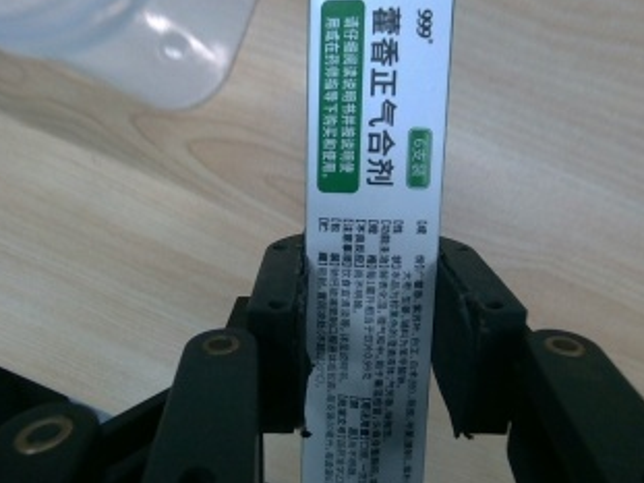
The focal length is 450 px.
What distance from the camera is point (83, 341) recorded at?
21.5 centimetres

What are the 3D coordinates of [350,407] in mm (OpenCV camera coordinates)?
(6, 36, 97)

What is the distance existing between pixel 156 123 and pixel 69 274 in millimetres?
82

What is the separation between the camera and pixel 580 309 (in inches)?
7.90

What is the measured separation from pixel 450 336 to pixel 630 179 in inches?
6.47

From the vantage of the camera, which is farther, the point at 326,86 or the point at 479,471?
the point at 479,471

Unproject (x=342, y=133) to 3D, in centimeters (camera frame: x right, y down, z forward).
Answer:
(0.4, -2.2, 9.0)

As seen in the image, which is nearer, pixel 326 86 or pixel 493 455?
pixel 326 86

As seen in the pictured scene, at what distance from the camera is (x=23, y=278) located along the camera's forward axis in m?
0.21

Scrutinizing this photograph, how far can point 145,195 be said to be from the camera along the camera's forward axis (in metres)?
0.21

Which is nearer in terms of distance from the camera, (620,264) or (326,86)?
(326,86)

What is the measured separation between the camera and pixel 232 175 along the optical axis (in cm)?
20.6

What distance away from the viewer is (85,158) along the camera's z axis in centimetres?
20.9

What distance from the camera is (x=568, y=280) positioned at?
0.20 meters

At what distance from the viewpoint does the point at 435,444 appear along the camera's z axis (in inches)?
8.22

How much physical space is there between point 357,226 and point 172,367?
0.16m

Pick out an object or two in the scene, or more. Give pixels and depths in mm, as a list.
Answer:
- carton (377, 150): 90 mm

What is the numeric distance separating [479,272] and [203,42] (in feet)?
0.56
